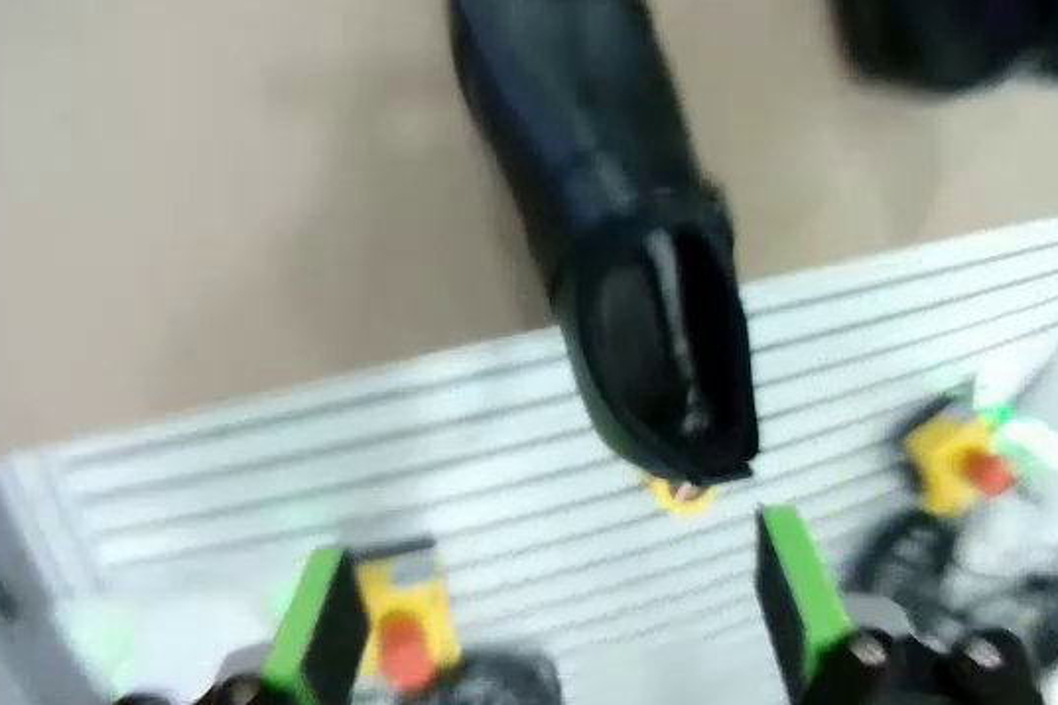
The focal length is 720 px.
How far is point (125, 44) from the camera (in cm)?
24.7
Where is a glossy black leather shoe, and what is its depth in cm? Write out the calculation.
Position in the image: (564, 73)
Endpoints: (519, 208), (687, 142)
Apparent size = √((687 - 519)² + (208 - 142)²) = 180 px
Real size ≈ 6.8 cm
Distance from the camera = focal length × real size / apparent size = 720 × 6.8 / 180 = 27.2 cm
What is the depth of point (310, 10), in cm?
26.6
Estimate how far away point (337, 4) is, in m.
0.269
